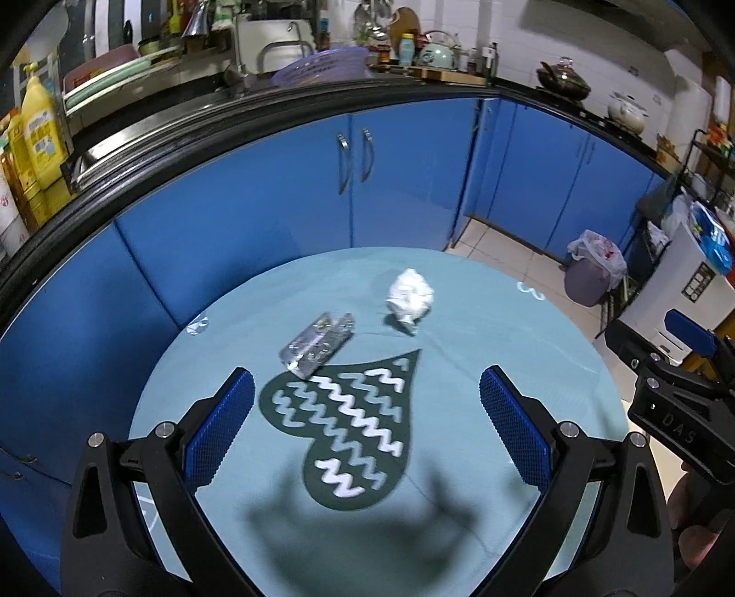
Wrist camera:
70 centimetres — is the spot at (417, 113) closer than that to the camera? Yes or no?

Yes.

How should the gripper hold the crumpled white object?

Gently, with a light pinch

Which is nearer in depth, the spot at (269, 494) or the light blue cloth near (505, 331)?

spot at (269, 494)

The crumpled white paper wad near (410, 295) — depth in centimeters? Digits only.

29.2

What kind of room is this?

A kitchen

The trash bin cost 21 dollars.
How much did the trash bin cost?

21 dollars

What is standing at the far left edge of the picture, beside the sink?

It is a yellow plastic bottle.

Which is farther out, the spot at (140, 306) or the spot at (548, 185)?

spot at (548, 185)

